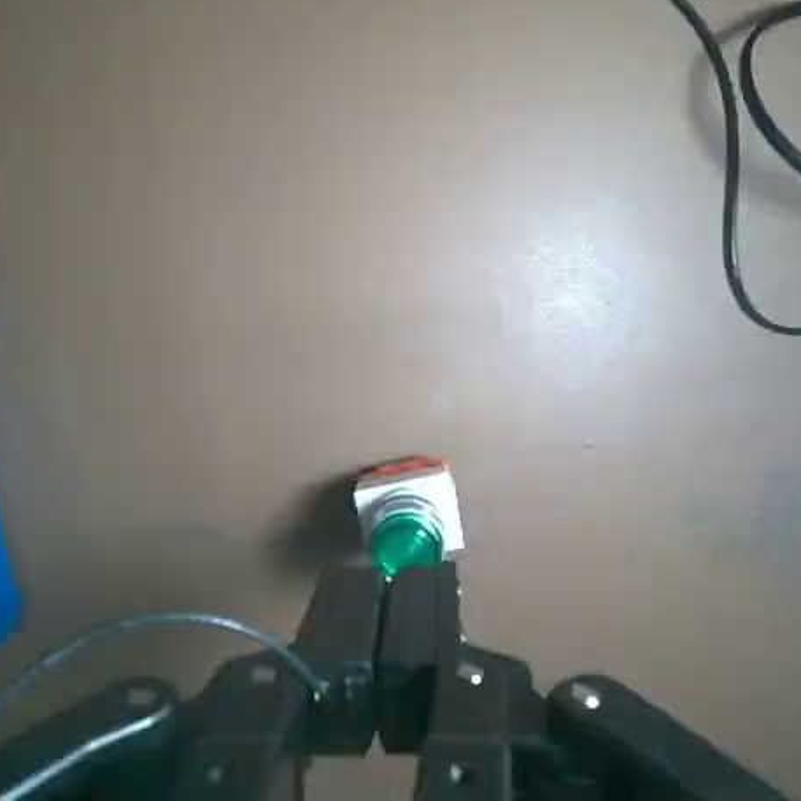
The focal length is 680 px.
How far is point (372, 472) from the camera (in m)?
0.29
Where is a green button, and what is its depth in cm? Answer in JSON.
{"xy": [405, 538], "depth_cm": 22.1}
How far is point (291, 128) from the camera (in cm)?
27.6
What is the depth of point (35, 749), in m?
0.09
